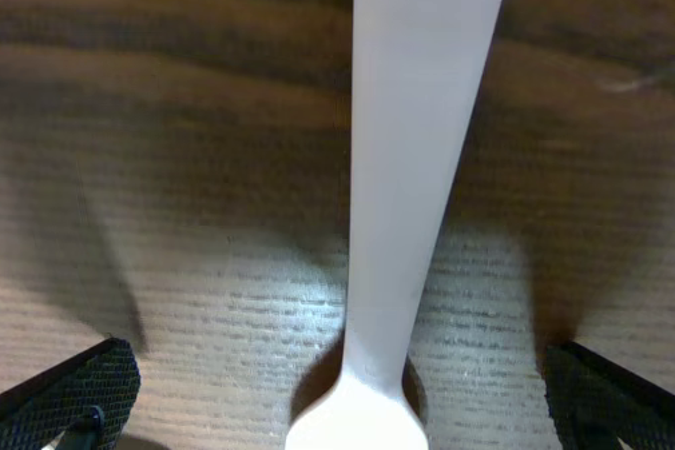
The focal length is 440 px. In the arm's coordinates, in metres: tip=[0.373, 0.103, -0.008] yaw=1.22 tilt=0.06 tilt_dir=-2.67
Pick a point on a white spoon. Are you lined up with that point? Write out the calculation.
White spoon: at (427, 10)
Where the gripper would land: (332, 350)
Offset right in the image ≈ 0.015 m
Offset up in the image ≈ 0.070 m
Image right, in the arm's axes = (cos(yaw), sin(yaw)) = (cos(1.22), sin(1.22)) = (0.344, 0.939)
Image up, in the arm's axes = (-sin(yaw), cos(yaw)) = (-0.939, 0.344)
Move = offset right × image right + offset up × image up = 0.015 × (0.344, 0.939) + 0.070 × (-0.939, 0.344) = (-0.061, 0.038) m
Target = tip + move = (0.373, 0.103) + (-0.061, 0.038) = (0.312, 0.141) m
Distance to move = √((-0.061)² + 0.038²) = 0.072 m
Lined up (within 0.02 m)? 0.072 ≥ 0.02, so no
